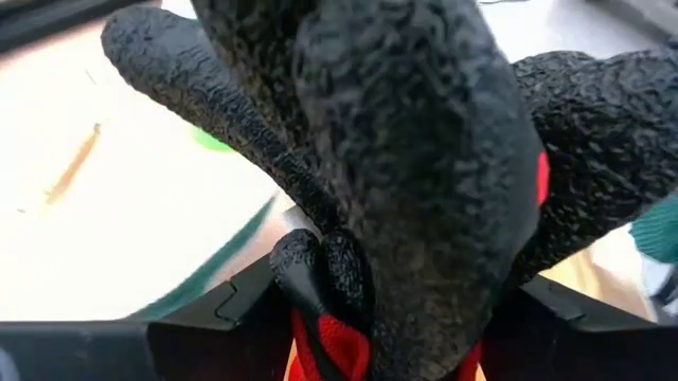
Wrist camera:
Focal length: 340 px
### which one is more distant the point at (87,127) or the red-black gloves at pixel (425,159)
The point at (87,127).

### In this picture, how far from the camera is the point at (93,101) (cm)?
33.9 cm.

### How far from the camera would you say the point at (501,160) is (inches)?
1.8 in.

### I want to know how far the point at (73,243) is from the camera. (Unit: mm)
269 mm.

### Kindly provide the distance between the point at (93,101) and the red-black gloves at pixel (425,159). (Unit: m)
0.401 m.

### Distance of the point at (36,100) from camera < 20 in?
Yes.

